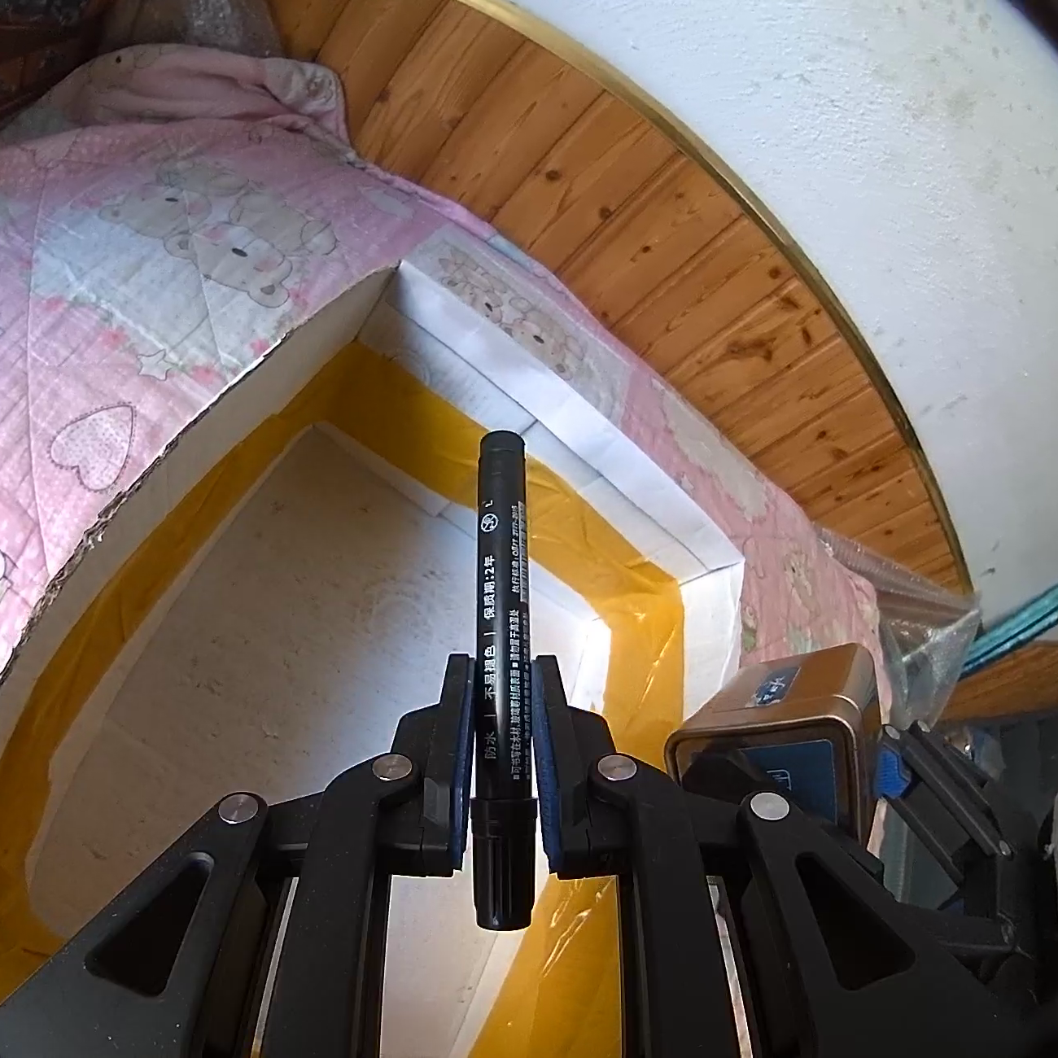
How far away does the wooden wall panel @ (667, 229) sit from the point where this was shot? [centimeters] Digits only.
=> 43.4
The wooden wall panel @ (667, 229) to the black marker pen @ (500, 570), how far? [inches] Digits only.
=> 19.3
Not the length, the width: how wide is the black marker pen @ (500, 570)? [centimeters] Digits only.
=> 1.3
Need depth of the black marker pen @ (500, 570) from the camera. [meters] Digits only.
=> 0.125
